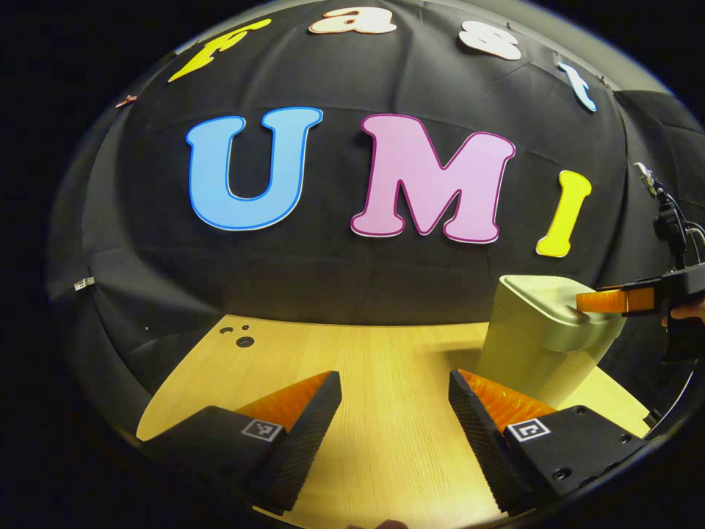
The desk at pixel (377,367) or the bin at pixel (546,334): which one is farther away from the camera?
The desk.
Pixel (383,444) or pixel (432,127): which one is farther away from the camera?
Pixel (432,127).
Pixel (229,347) or pixel (208,208): which one is farther away from the camera?
Pixel (229,347).
Pixel (291,427) or pixel (348,285): which one is farther away from the camera?
Pixel (348,285).
How far is pixel (299,225) from where the picture was taken? Report lengths in mm.
489 millimeters.
